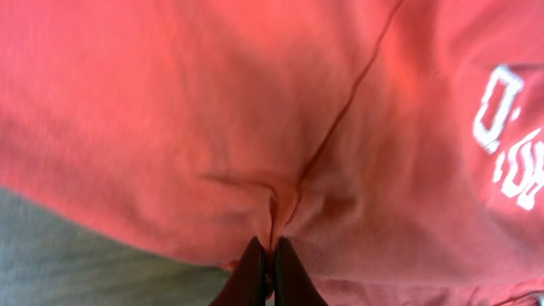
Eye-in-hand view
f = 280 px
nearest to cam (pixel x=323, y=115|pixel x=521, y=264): pixel x=323, y=115
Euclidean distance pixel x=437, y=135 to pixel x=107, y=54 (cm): 14.3
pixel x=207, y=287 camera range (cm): 10.2
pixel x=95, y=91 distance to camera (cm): 8.0
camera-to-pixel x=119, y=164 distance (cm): 8.5
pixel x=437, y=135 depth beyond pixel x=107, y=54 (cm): 5.6
